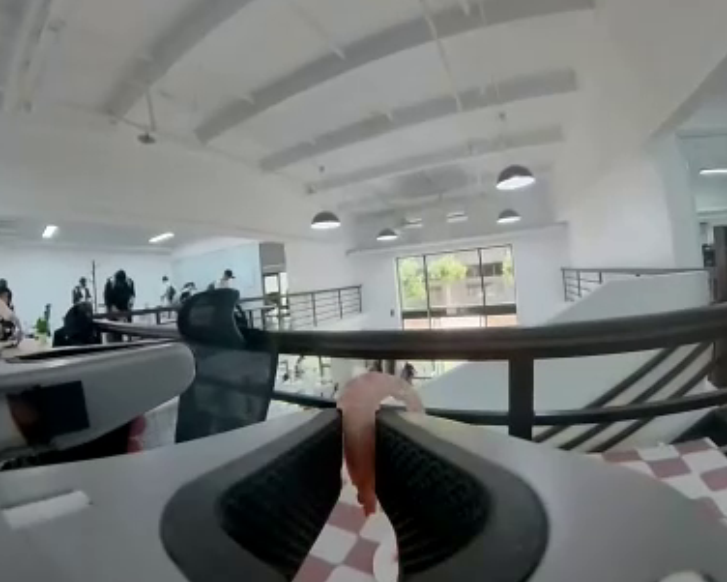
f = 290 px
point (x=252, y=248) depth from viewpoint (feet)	17.3
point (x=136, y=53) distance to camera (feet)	6.2
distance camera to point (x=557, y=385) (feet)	5.3
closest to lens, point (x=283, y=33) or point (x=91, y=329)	point (x=91, y=329)
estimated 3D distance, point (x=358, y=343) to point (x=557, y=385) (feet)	5.1
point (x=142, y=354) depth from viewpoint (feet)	0.3
